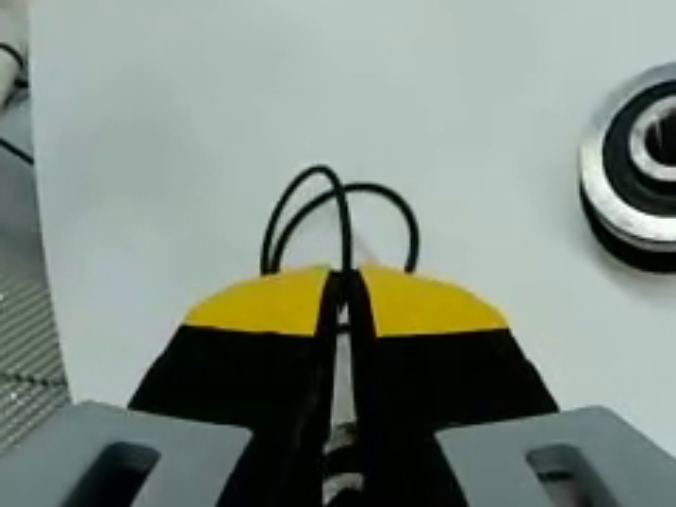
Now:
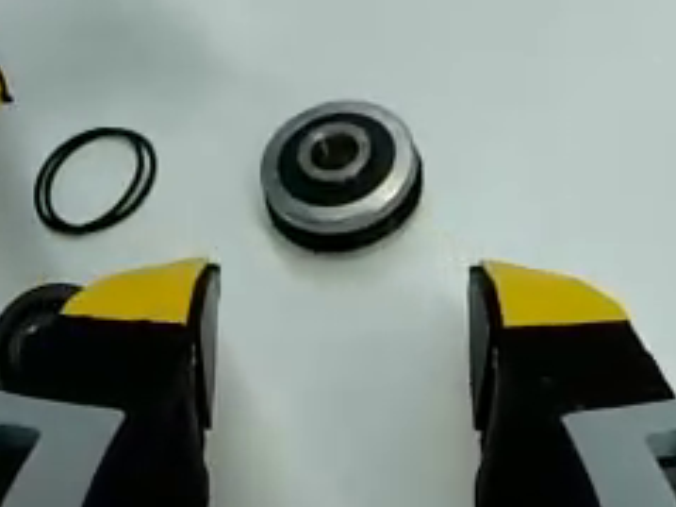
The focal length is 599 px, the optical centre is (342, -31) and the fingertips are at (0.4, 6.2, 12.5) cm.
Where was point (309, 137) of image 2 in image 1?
[640, 119]
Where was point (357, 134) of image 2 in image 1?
out of view
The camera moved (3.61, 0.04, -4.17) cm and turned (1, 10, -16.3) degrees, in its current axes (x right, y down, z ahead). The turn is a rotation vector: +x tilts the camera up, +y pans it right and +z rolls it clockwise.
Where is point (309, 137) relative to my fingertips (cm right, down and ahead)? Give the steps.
Match in image 1: (640, 119)
Lens distortion: too large to triangulate
Depth ≈ 15.7 cm
Right of the camera = (x - centre x) × depth / focal length = (309 - 342) × 15.7 / 599 = -0.9 cm
Down from the camera = (y - centre y) × depth / focal length = (137 - (-31)) × 15.7 / 599 = 4.4 cm
Offset = (right, down, depth) - fingertips = (-0.9, 4.4, 15.7) - (0.4, 6.2, 12.5) = (-1.3, -1.8, 3.2) cm
Between the fingers? no
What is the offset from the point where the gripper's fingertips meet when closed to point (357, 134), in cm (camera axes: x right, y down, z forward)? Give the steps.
Match in image 1: out of view, so can't triangulate
Depth ≈ 15.4 cm
Right of the camera = (x - centre x) × depth / focal length = (357 - 342) × 15.4 / 599 = 0.4 cm
Down from the camera = (y - centre y) × depth / focal length = (134 - (-31)) × 15.4 / 599 = 4.2 cm
Offset = (right, down, depth) - fingertips = (0.4, 4.2, 15.4) - (0.4, 6.2, 12.5) = (0.0, -2.0, 2.9) cm
Between the fingers? no
